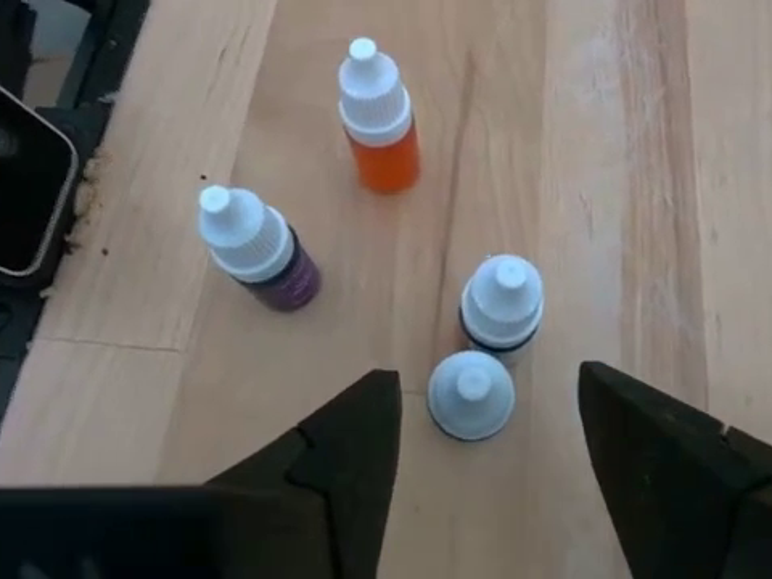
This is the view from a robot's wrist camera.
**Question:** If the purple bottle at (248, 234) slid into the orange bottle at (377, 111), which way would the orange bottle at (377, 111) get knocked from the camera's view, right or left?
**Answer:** Right

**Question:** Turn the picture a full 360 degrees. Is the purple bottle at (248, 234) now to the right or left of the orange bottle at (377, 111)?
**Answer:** Left

